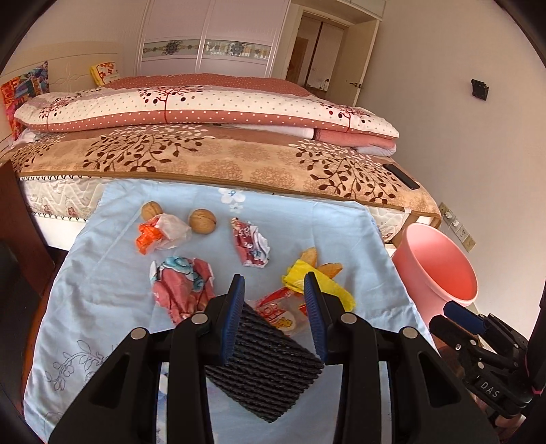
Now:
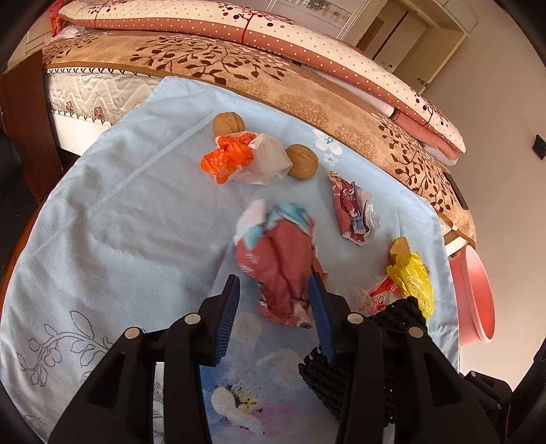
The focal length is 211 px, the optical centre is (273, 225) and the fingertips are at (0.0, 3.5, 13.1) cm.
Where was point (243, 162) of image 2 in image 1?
[156, 237]
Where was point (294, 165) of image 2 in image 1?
[193, 227]
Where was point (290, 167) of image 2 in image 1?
[190, 229]
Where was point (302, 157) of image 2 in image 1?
[199, 219]
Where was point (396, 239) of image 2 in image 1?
[304, 252]
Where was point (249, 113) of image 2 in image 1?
[168, 195]
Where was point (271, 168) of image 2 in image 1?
[174, 235]
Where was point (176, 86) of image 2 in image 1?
[116, 188]
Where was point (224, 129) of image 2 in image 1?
[147, 215]
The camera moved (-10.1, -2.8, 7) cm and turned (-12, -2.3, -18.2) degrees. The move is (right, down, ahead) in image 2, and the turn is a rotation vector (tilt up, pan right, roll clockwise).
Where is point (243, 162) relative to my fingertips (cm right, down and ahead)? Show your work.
Match in image 1: (156, 237)
Lens distortion: too large to triangulate
Depth by eye ≈ 15.3 cm
Right of the camera ≈ -2.3 cm
Down from the camera ≈ -4.8 cm
Offset = (right, down, depth) − fingertips = (-2.3, -4.8, 15.3) − (0.0, 3.5, 13.1) = (-2.3, -8.3, 2.2) cm
Between the fingers? no
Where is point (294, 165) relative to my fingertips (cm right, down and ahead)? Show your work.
Match in image 1: (193, 227)
Lens distortion: too large to triangulate
Depth by eye ≈ 19.9 cm
Right of the camera = (x − centre x) × depth ÷ focal length = (294 − 273) × 19.9 ÷ 211 = 2.0 cm
Down from the camera = (y − centre y) × depth ÷ focal length = (165 − 225) × 19.9 ÷ 211 = -5.7 cm
Offset = (right, down, depth) − fingertips = (2.0, -5.7, 19.9) − (0.0, 3.5, 13.1) = (2.0, -9.2, 6.8) cm
Between the fingers? no
